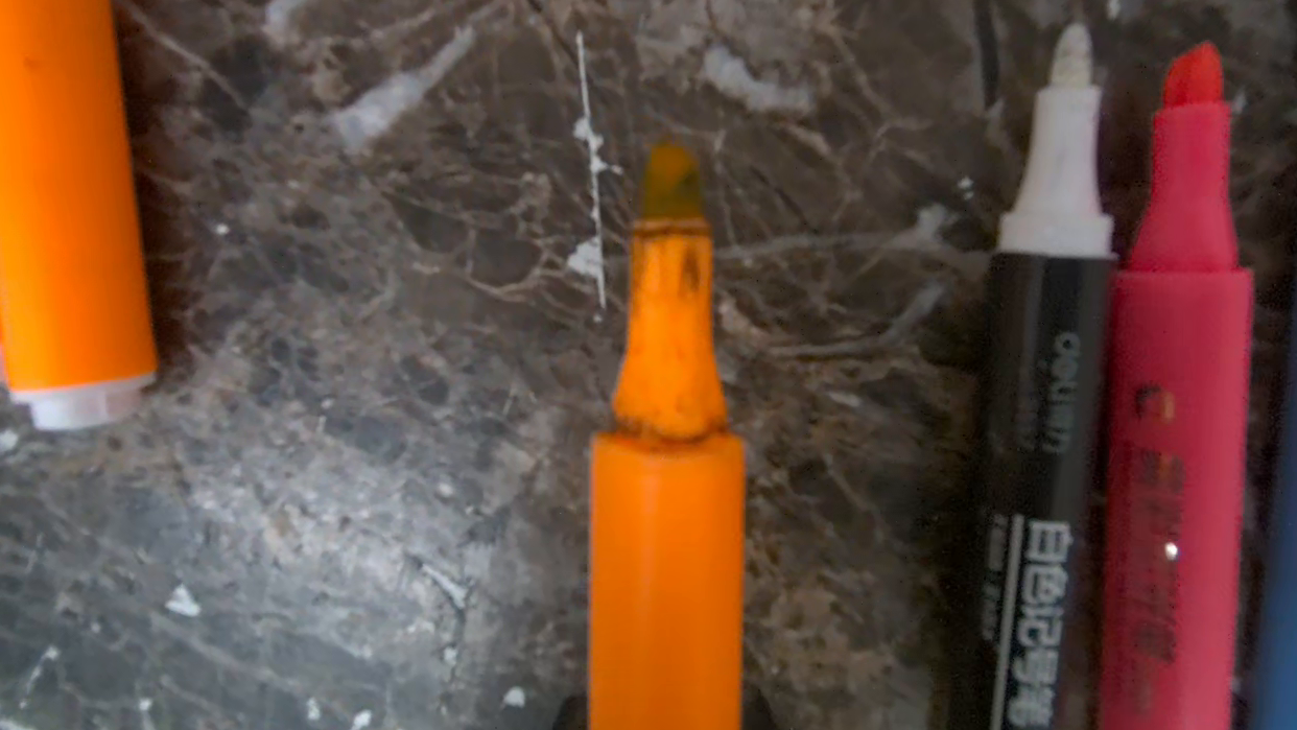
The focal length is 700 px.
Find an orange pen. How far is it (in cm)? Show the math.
Position in the image: (669, 457)
Endpoints: (591, 553), (743, 556)
Span in the image = sqrt((743 - 591)^2 + (556 - 553)^2) = 152 px
Real span ≈ 1.5 cm
Distance = focal length * real span / span in the image = 700 * 1.5 / 152 = 6.9 cm
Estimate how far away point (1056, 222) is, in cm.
8.7
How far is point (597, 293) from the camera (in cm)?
10.0
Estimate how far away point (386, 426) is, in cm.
10.3
